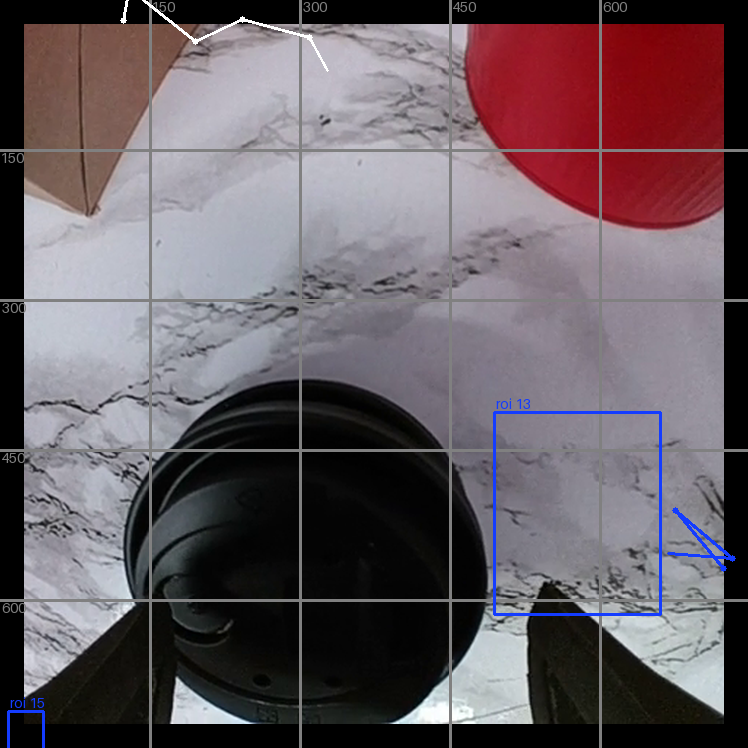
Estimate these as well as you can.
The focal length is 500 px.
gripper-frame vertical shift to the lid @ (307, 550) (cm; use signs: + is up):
1.5
